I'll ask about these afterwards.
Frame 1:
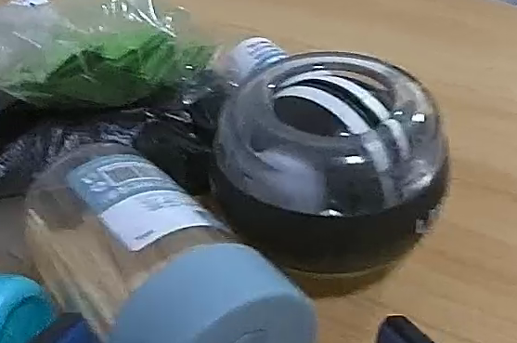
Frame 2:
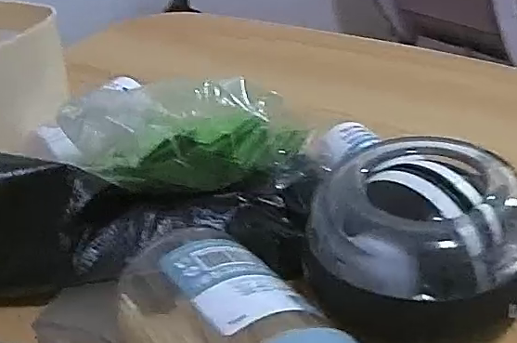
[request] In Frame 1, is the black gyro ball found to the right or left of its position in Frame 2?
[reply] left
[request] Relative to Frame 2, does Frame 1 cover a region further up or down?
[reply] down
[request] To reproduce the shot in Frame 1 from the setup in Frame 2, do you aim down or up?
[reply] down
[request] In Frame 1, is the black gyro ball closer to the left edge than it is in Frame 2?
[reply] yes
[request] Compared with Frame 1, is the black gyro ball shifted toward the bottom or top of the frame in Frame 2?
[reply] bottom
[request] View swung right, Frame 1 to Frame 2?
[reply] no
